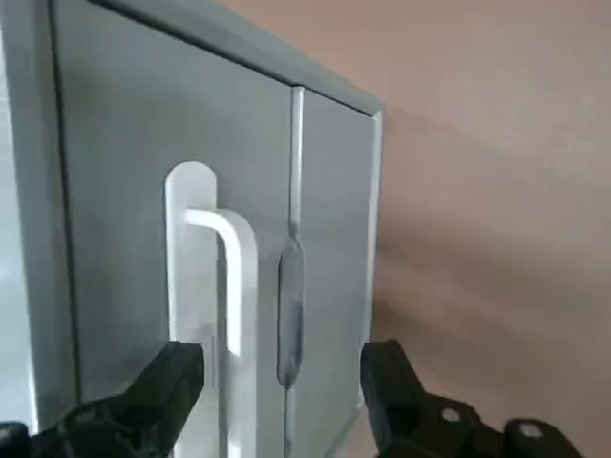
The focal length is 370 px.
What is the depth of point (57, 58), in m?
0.12
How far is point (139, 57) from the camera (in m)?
0.14
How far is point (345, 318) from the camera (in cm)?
35.6
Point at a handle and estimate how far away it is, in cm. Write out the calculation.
Pixel: (225, 412)
Opposite edges: (169, 311), (255, 309)
Apparent size = sqrt((255 - 169)**2 + (311 - 309)**2) = 86 px
Actual size ~ 3.9 cm
Distance = focal length * actual size / apparent size = 370 * 3.9 / 86 = 16.8 cm
